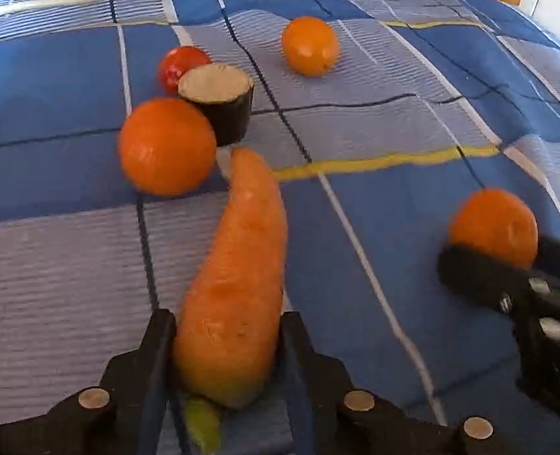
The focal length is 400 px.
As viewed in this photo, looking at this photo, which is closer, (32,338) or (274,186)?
(32,338)

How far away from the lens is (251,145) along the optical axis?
0.183 m

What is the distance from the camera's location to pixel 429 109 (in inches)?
8.90

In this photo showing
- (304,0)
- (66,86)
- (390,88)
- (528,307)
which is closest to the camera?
(528,307)

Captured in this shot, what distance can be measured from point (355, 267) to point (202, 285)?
0.211 feet

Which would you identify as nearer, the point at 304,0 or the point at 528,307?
the point at 528,307

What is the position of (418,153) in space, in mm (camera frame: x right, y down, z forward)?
(73, -38, 199)

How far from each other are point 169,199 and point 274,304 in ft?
0.223

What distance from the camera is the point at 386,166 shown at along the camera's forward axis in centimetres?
18.8

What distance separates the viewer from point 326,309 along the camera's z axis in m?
0.135

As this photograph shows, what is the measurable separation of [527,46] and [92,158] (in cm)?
45.6

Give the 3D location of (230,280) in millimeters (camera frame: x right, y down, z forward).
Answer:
(-13, 15, 108)

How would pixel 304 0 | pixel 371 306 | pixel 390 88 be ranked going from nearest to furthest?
pixel 371 306 < pixel 390 88 < pixel 304 0

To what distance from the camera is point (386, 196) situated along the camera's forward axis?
0.175m

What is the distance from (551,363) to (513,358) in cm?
6.0

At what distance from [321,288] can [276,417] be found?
0.049 m

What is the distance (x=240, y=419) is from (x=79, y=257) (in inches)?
3.11

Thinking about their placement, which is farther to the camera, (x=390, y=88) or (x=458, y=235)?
(x=390, y=88)

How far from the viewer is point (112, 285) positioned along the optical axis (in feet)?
0.414

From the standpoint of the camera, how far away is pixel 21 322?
110mm

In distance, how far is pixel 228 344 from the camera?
0.314ft

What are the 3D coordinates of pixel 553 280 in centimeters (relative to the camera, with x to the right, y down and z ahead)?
(9.1, 1.7, 10.9)

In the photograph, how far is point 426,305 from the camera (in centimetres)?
14.1
